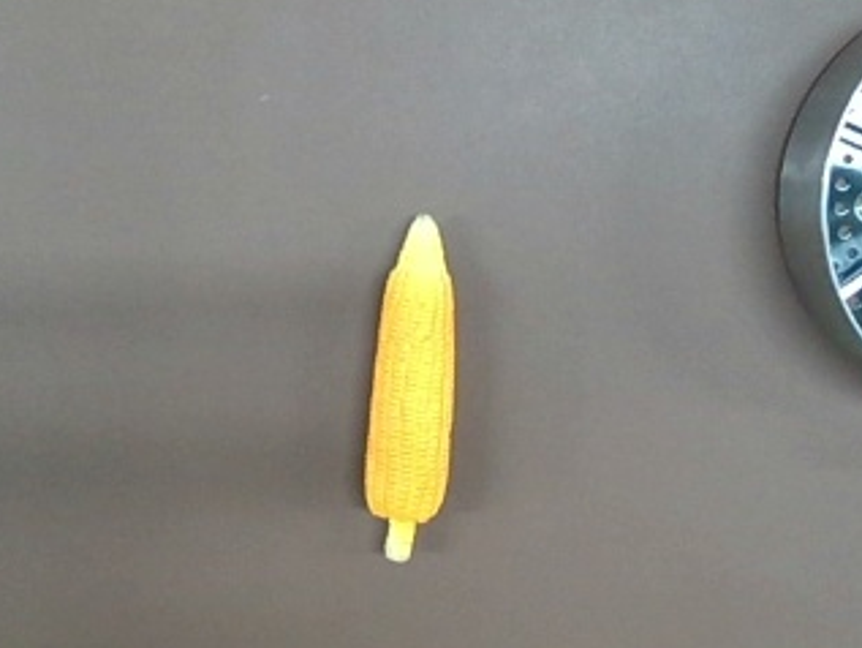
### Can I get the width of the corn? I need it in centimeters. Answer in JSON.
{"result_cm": 4.6}

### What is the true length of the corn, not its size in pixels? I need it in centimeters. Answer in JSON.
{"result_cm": 21.0}

